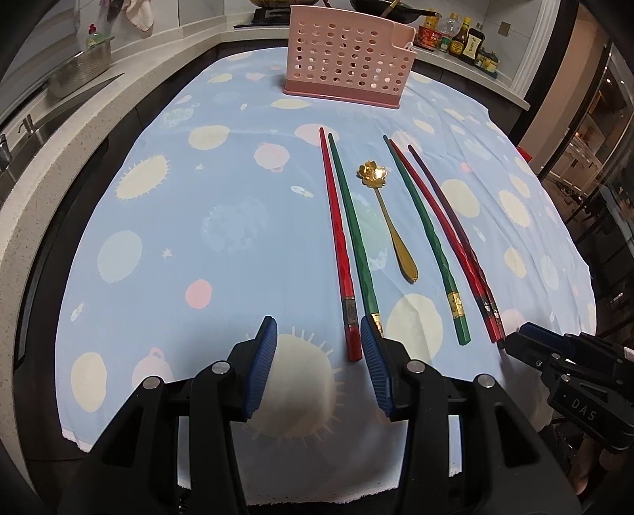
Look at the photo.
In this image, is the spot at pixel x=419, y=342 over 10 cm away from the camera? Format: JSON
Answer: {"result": true}
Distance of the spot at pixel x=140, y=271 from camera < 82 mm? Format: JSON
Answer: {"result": false}
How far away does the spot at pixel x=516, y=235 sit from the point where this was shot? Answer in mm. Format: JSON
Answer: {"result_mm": 210}
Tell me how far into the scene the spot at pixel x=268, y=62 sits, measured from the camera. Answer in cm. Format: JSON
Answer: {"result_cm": 37.8}
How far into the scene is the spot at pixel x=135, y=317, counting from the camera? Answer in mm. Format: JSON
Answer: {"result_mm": 127}
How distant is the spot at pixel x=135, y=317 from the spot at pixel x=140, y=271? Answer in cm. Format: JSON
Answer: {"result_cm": 3.5}
